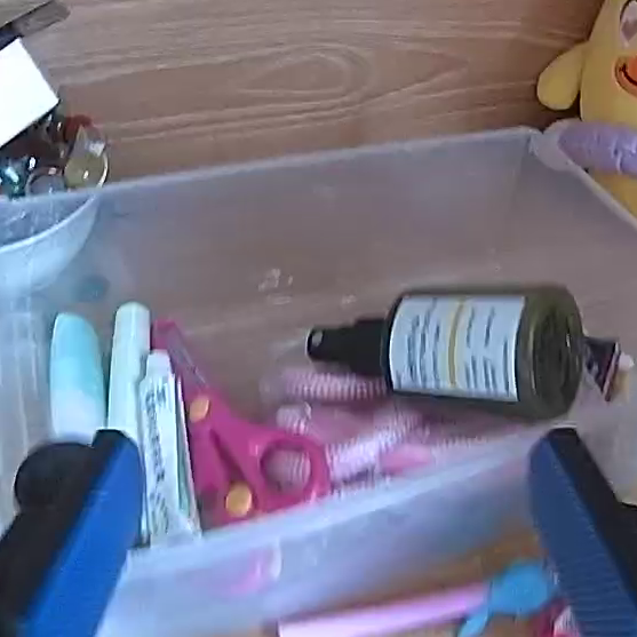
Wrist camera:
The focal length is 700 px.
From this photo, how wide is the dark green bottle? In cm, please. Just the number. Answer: 3.4
